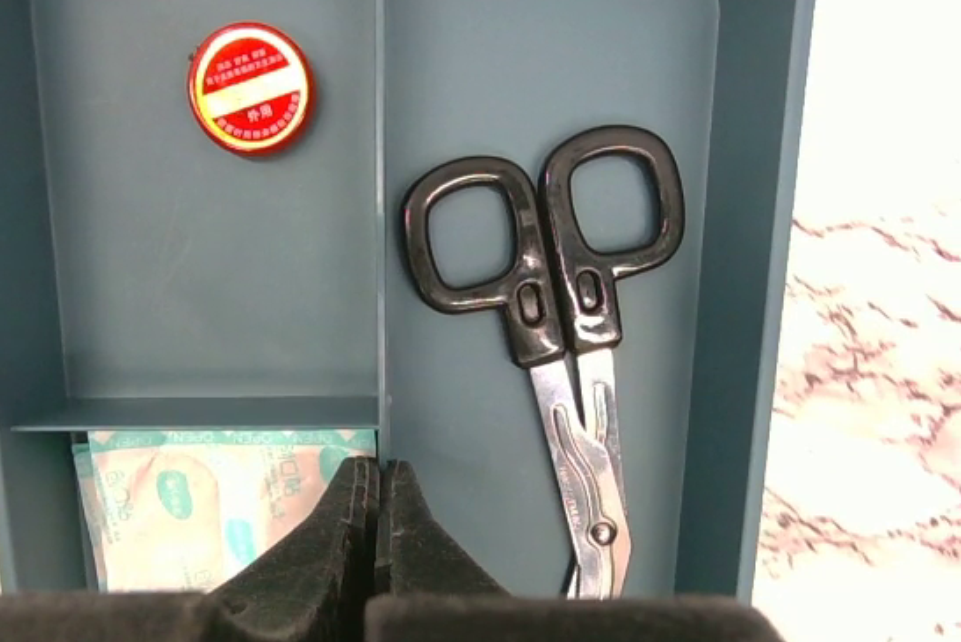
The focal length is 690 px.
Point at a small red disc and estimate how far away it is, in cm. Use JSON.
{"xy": [250, 74], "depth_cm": 14.2}
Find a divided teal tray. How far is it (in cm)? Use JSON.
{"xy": [160, 280], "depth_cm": 15.9}
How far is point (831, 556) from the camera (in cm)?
20.9
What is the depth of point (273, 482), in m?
0.161
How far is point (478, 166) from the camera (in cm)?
15.5
